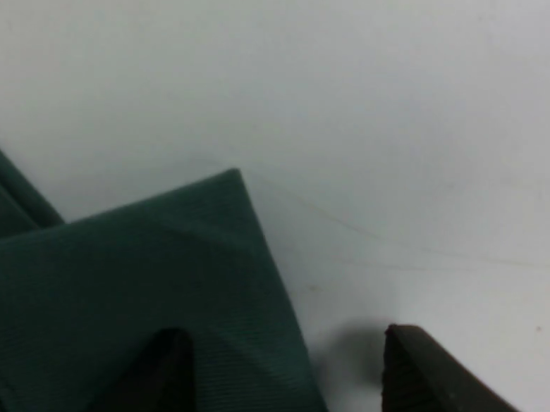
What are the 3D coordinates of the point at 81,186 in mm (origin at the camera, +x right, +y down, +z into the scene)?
(-33, -3, 109)

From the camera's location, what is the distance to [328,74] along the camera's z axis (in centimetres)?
10.7

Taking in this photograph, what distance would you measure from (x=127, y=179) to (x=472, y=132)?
0.060 m

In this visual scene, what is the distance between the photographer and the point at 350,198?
112 millimetres

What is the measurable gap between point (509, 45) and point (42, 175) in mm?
81

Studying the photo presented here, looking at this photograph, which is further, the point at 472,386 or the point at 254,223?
the point at 254,223

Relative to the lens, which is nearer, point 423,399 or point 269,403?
point 423,399

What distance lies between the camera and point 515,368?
0.122m

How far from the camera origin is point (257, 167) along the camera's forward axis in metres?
0.110

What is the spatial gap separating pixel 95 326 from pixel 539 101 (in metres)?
0.085

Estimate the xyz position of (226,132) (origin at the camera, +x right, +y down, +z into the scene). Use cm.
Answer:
(-0.8, -1.2, 10.8)

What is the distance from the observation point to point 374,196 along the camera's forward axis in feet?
0.370

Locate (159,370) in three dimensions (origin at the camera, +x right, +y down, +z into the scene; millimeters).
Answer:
(-18, 25, 97)

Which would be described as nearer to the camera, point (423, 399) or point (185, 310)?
point (423, 399)

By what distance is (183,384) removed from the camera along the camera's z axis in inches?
4.18

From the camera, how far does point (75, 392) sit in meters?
0.113

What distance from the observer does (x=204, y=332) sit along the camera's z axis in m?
0.114

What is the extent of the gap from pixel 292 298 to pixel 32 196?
0.160 feet

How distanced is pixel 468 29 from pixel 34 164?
0.076 m

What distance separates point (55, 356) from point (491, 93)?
0.288 ft

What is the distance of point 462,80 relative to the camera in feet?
0.356
